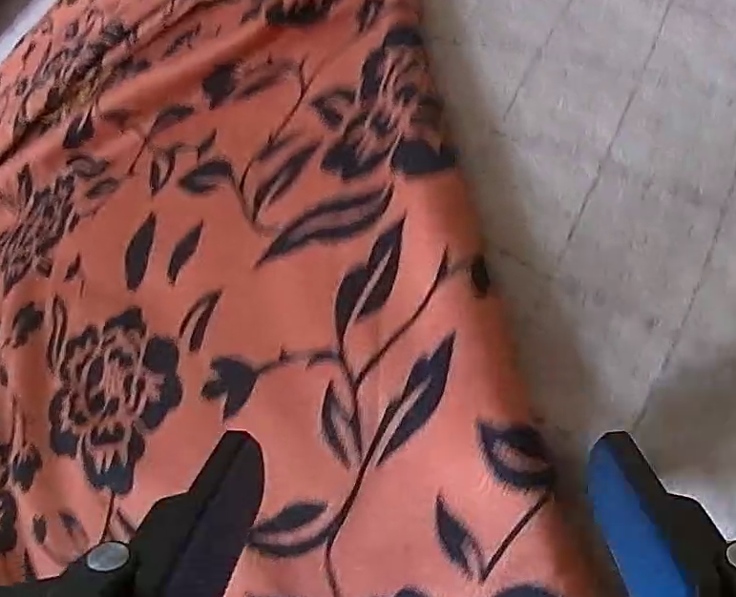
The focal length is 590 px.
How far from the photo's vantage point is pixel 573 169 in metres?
0.150

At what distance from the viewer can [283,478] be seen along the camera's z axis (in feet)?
0.529

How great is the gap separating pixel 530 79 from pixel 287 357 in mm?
111

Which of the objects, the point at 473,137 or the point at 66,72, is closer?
the point at 473,137

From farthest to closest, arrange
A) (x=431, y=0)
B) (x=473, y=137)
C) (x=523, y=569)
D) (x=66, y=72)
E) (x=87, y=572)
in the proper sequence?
1. (x=66, y=72)
2. (x=431, y=0)
3. (x=473, y=137)
4. (x=523, y=569)
5. (x=87, y=572)

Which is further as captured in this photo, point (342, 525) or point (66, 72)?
point (66, 72)

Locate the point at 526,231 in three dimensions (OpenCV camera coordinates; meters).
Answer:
(0.042, -0.018, 0.151)

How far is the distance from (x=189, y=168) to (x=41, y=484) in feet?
0.479

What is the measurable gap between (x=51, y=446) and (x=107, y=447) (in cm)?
3.8

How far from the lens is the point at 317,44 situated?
22.0 cm

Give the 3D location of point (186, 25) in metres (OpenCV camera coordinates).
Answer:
(-0.101, -0.146, 0.285)

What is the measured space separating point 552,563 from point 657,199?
0.301ft

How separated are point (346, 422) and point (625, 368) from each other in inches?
2.89

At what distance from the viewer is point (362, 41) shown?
20.5 centimetres

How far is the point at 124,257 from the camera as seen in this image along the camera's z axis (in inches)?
9.17

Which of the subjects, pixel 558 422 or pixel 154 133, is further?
pixel 154 133

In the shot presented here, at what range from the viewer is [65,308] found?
9.47 inches

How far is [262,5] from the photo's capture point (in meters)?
0.248

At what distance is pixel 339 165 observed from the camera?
18.6cm

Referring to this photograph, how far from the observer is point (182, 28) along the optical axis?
284 millimetres

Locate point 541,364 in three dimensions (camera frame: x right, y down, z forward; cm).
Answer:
(4.1, 1.6, 13.6)

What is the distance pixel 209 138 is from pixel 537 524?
0.192 meters

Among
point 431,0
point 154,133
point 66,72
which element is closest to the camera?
point 431,0
